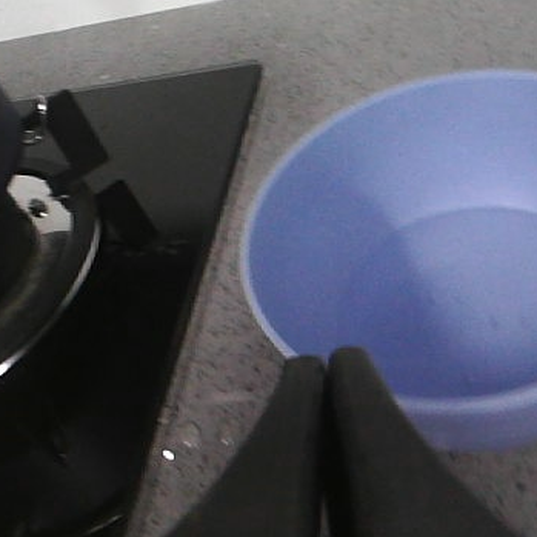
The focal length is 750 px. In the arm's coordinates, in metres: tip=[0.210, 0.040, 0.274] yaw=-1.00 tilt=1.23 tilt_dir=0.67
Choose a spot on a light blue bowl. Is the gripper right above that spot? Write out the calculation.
Light blue bowl: pixel (479, 251)
Where the gripper would land: below the image
Error right in the image ≈ 0.028 m
Error up in the image ≈ 0.154 m
Image right, in the arm's axes = (cos(yaw), sin(yaw)) = (cos(-1.00), sin(-1.00)) = (0.540, -0.841)
Image up, in the arm's axes = (-sin(yaw), cos(yaw)) = (0.841, 0.540)
Move = error right × image right + error up × image up = 0.028 × (0.540, -0.841) + 0.154 × (0.841, 0.540) = (0.145, 0.060) m
New position = tip + move = (0.210, 0.040) + (0.145, 0.060) = (0.355, 0.100) m
Length of the move = √(0.145² + 0.060²) = 0.157 m
Lined up (within 0.02 m)? 0.157 ≥ 0.02, so no
